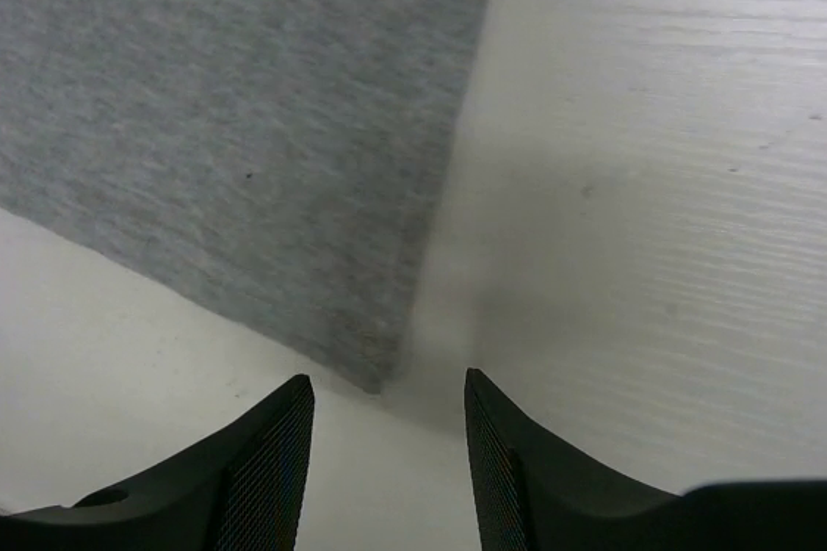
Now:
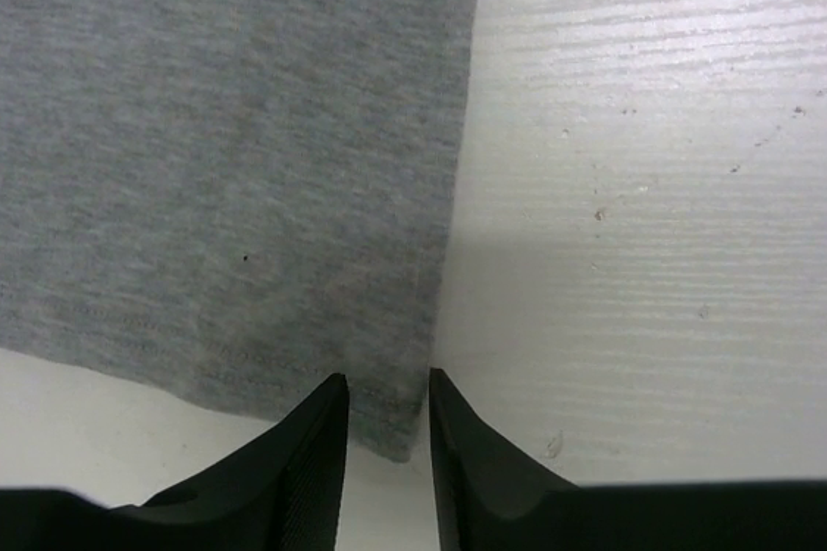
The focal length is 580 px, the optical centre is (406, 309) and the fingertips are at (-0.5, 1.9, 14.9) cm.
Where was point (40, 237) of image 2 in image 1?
[69, 122]
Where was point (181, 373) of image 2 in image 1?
[184, 274]
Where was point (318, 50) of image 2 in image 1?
out of view
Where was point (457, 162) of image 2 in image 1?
[460, 106]
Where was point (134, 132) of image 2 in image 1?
[159, 34]
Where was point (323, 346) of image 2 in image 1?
[314, 273]
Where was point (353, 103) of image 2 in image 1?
[364, 36]
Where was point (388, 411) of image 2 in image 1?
[365, 344]
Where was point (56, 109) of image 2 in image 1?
out of view
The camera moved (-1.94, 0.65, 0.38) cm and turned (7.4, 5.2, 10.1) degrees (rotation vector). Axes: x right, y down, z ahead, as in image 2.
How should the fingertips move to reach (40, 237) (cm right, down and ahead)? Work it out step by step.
Same point in image 1: (69, 122)
Lens distortion: small
Corrected for the turn = (69, 122) rotated by (-7.4, -5.2, -10.1) degrees = (-18, 261)
Shift in x = -18 − 40 = -58 px
Pixels from centre = -18 − 406 = -424 px
Depth = (focal length × move right − pixels from centre × move ahead) ÷ shift = (580 × (-1.94) − (-424) × 0.38) ÷ (-58) = (-1125.2 − (-161.12)) ÷ (-58) = -964.08 ÷ (-58) = 16.6 cm
Right of the camera ≈ -10.6 cm
Down from the camera ≈ -2.1 cm
Offset = (right, down, depth) − fingertips = (-10.6, -2.1, 16.6) − (-0.5, 1.9, 14.9) = (-10.1, -4.0, 1.7) cm
Between the fingers? no
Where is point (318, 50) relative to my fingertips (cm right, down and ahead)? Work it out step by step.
Same point in image 1: out of view, so can't triangulate
Estimated depth ≈ 13.9 cm
Right of the camera = (x − centre x) × depth ÷ focal length = (318 − 406) × 13.9 ÷ 580 = -2.1 cm
Down from the camera = (y − centre y) × depth ÷ focal length = (50 − 309) × 13.9 ÷ 580 = -6.2 cm
Offset = (right, down, depth) − fingertips = (-2.1, -6.2, 13.9) − (-0.5, 1.9, 14.9) = (-1.6, -8.1, -1.0) cm
Between the fingers? no
